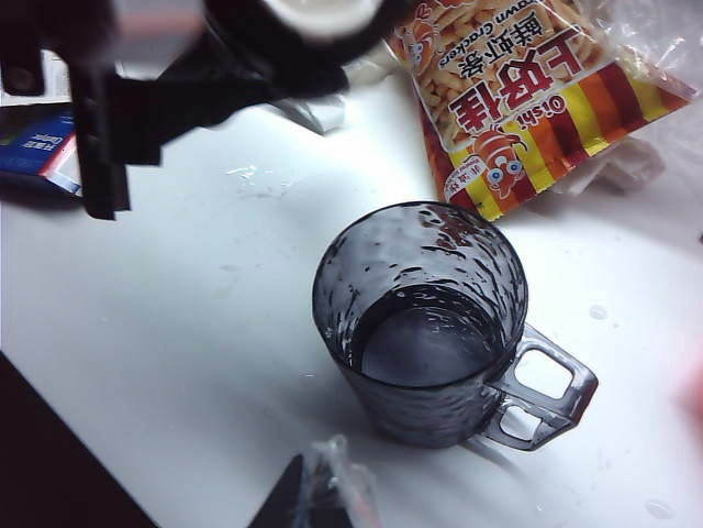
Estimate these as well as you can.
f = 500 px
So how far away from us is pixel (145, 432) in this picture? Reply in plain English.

It's roughly 26.9 cm from the lens.

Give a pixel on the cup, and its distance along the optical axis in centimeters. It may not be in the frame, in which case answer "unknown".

(423, 319), 26.8 cm

